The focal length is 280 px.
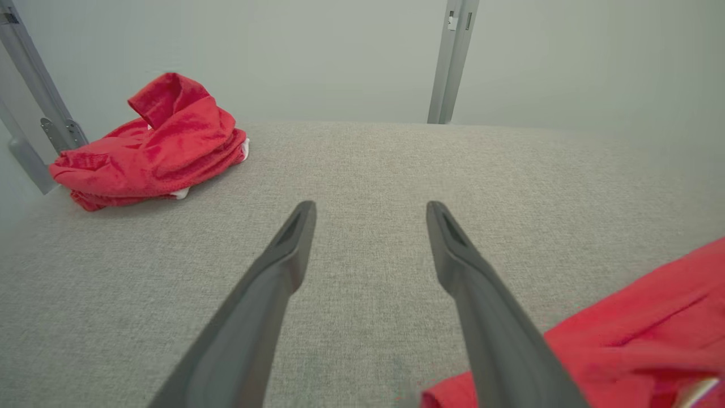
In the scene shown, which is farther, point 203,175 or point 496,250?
point 203,175

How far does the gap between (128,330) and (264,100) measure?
59.2 cm

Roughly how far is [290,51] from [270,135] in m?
0.334

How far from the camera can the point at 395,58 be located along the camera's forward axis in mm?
612

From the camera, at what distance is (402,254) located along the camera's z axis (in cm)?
20.6

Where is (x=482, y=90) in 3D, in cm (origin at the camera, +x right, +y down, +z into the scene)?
(29.6, -25.7, 67.5)

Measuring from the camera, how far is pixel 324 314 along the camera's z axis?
17.1 centimetres

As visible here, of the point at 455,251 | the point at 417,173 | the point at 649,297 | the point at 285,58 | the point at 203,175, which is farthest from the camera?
the point at 285,58

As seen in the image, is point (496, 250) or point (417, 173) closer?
point (496, 250)

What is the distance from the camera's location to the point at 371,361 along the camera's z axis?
15.3 centimetres

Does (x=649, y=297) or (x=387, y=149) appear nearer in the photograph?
(x=649, y=297)

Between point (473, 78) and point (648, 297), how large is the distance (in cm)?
59.9

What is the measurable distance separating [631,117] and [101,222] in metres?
1.144

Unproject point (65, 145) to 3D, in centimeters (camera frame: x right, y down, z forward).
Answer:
(-74.9, -12.7, 66.1)

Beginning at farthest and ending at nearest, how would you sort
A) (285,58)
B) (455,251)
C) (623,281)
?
(285,58) > (623,281) > (455,251)

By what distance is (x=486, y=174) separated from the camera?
29.3 cm

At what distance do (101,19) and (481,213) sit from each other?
30.26 inches

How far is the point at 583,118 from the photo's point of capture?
0.744 metres

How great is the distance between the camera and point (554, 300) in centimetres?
18.1

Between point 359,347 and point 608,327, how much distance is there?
0.474 ft

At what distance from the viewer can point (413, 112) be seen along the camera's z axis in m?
0.703

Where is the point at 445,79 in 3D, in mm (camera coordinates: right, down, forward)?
(197, -275, 651)

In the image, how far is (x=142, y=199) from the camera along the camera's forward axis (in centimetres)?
24.0
